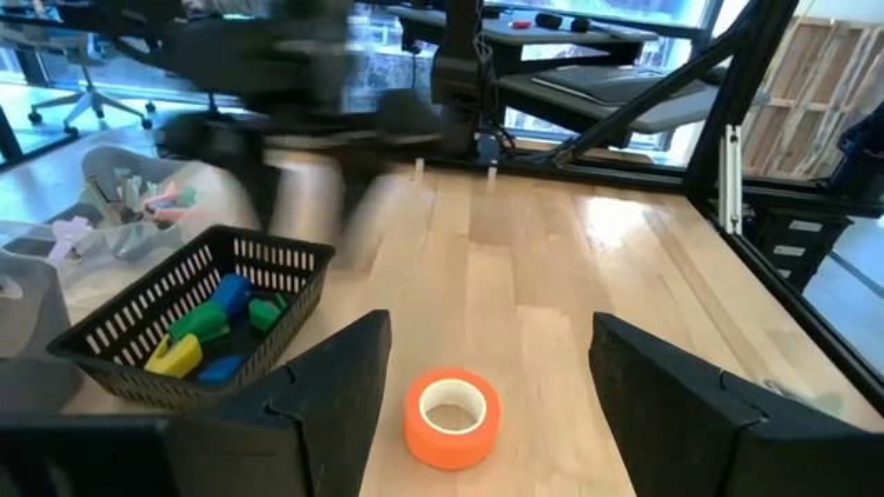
If the end effector travels 7 cm straight along where it's pointed, does it stop short of the basket @ [127, 329]? True or false?
true
Which way, and how far, should the hand shift sideways to be centered on the basket @ [127, 329], in cm?
left 22.6 cm
How far above or below the gripper's pointing line does the tape @ [452, 416] sit in the in-hand camera, in cm?
down 15.6 cm
tcp to the tape @ [452, 416] along the approach axis, how far
Use cm.
about 15.5 cm
How far left or right of the fingertips is the tape @ [452, 416], in cm?
left 0.7 cm
